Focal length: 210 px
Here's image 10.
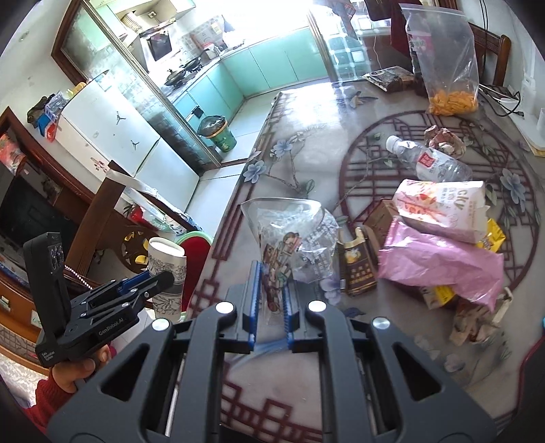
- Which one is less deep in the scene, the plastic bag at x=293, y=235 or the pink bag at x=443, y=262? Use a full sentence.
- Between the plastic bag at x=293, y=235 and the pink bag at x=443, y=262, the one that comes first in depth is the plastic bag.
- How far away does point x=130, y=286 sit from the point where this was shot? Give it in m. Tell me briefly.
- The camera sees point x=130, y=286 at a depth of 0.183 m.
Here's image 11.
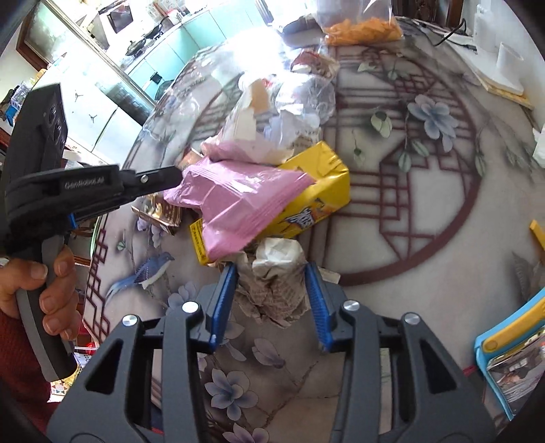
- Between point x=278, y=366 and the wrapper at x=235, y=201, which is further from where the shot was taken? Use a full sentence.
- Between the wrapper at x=235, y=201 and point x=278, y=366, the one lying at greater depth is point x=278, y=366.
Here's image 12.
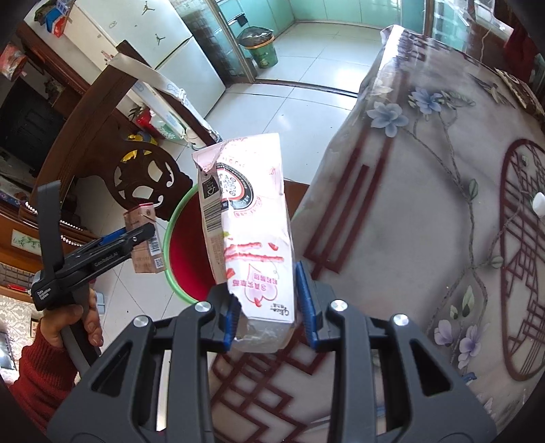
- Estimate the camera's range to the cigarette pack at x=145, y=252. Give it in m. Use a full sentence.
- In this image, the depth of the cigarette pack at x=145, y=252 is roughly 0.223 m.
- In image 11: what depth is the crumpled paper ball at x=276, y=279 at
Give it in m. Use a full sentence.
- Relative to the camera, the crumpled paper ball at x=276, y=279 sits at a depth of 0.115 m.
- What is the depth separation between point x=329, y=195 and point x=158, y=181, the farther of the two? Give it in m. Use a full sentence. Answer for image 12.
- Point x=158, y=181 is farther from the camera than point x=329, y=195 by 0.228 m.
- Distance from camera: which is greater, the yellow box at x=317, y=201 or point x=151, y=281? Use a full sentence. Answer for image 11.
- Ranking the yellow box at x=317, y=201 and point x=151, y=281 by depth, the farther comes out as point x=151, y=281.
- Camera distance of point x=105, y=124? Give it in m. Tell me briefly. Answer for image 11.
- Measured from the camera, point x=105, y=124 is 1.206 m away.
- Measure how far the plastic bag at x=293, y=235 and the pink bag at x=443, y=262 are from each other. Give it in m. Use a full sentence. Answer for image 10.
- The straight-line distance between the plastic bag at x=293, y=235 and the pink bag at x=443, y=262 is 0.164 m.
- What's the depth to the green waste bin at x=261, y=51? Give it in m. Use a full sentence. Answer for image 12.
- From the lens, the green waste bin at x=261, y=51 is about 1.341 m away.
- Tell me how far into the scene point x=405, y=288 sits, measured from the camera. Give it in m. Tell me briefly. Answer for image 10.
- Point x=405, y=288 is at a depth of 0.221 m.
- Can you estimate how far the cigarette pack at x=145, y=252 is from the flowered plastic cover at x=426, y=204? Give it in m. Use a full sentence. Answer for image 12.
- The 3D distance between the flowered plastic cover at x=426, y=204 and the cigarette pack at x=145, y=252 comes to 0.333 m.
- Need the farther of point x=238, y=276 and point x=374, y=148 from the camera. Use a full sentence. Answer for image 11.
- As for point x=238, y=276 and point x=374, y=148, the farther away is point x=374, y=148.
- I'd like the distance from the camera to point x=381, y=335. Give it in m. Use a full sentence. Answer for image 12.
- Judging by eye, point x=381, y=335 is 0.062 m from the camera.
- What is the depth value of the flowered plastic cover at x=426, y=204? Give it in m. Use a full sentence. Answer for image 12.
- The estimated depth of the flowered plastic cover at x=426, y=204 from the camera is 0.183 m.
